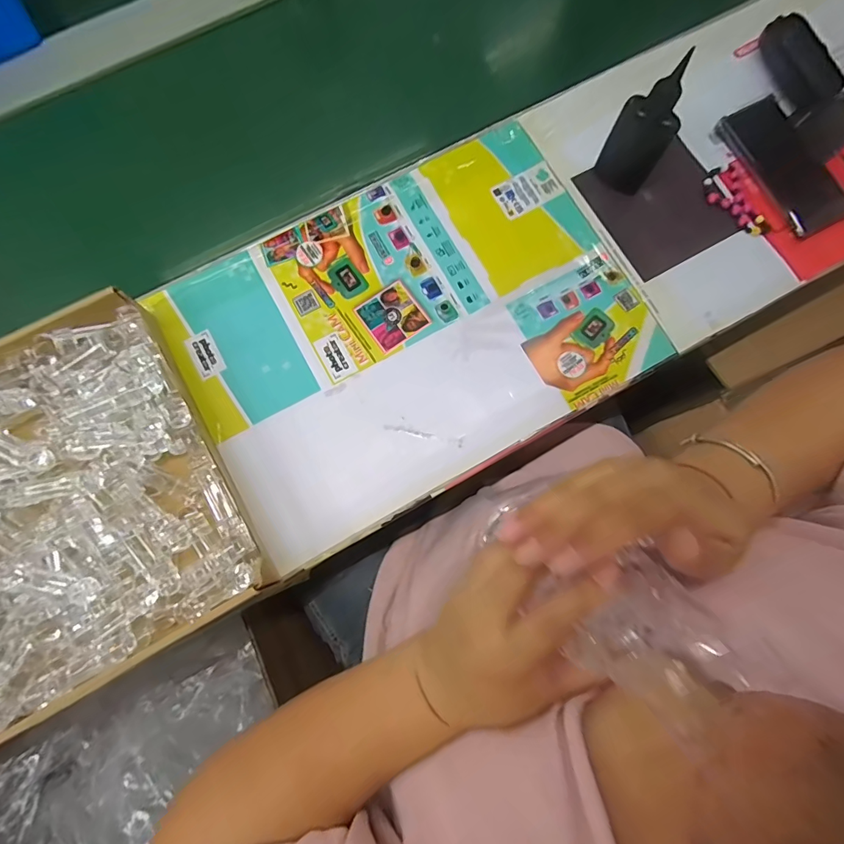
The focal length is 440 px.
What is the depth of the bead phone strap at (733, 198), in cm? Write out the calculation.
Opposite edges: (717, 168), (753, 236)
True span: about 8.4 cm
Span in pixels = sqrt((753 - 717)^2 + (236 - 168)^2) = 77 px
Distance = focal length * true span / span in pixels = 440 * 8.4 / 77 = 48.0 cm
